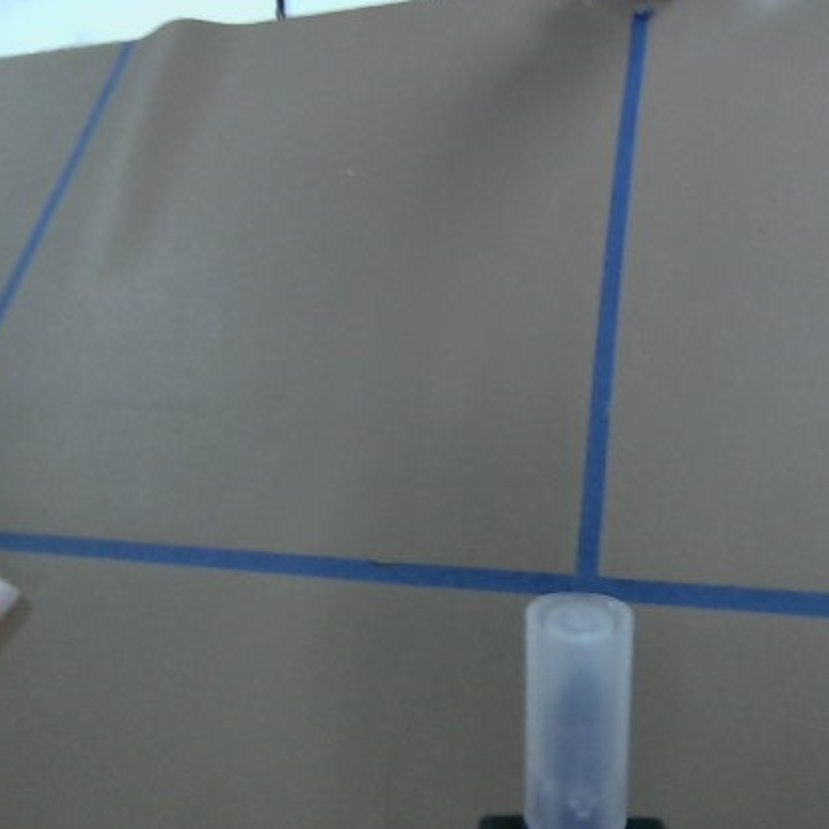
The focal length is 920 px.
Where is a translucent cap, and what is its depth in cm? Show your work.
Pixel: (576, 634)
Endpoints: (526, 724), (628, 724)
Size in the image = 628 − 526 = 102 px
Actual size ≈ 1.9 cm
Depth = focal length × actual size / size in the image = 920 × 1.9 / 102 = 17.1 cm
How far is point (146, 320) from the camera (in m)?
0.55
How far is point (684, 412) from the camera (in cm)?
42.5
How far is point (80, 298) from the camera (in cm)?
58.2
